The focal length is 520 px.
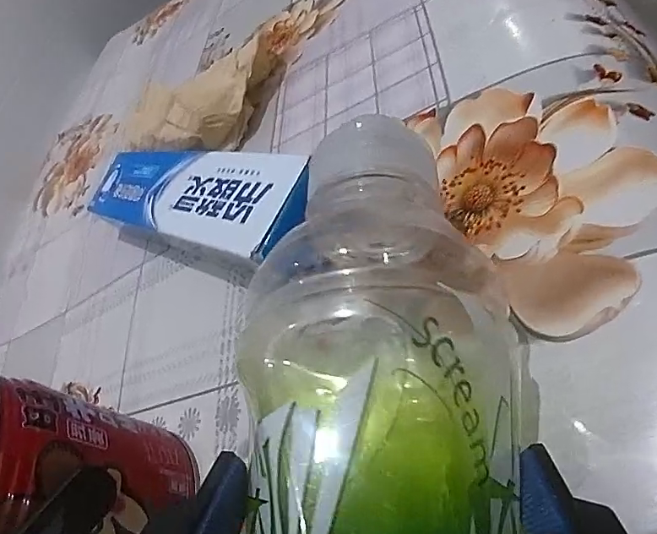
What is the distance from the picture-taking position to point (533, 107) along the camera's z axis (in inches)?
7.11

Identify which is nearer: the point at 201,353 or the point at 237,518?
the point at 237,518

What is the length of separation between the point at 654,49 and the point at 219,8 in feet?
1.40

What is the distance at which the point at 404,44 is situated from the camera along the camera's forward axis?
0.831 ft

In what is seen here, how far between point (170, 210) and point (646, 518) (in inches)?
8.90

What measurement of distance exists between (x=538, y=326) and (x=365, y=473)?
7.9 centimetres

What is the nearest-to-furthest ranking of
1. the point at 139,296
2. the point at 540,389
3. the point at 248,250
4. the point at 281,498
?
the point at 281,498
the point at 540,389
the point at 248,250
the point at 139,296

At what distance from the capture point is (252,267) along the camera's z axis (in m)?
0.19

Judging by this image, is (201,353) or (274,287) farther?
(201,353)

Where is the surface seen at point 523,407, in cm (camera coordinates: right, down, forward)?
(5.4, 3.8, 13.2)

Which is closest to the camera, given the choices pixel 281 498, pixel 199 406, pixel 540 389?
pixel 281 498

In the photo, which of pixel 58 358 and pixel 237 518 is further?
pixel 58 358

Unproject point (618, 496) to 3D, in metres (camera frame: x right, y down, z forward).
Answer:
(0.072, 0.056, 0.105)

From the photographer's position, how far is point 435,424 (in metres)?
0.09

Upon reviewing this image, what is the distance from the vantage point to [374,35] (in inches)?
10.90

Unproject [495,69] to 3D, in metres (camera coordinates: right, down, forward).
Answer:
(0.069, -0.086, 0.204)

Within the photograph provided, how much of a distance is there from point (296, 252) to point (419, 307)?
0.03 m

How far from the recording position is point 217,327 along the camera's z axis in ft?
0.77

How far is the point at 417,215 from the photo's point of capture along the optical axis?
127 mm

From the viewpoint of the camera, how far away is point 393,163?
14.4 cm

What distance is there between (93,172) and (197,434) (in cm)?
34.1

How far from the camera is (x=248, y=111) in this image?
296mm

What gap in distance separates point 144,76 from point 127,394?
0.39m
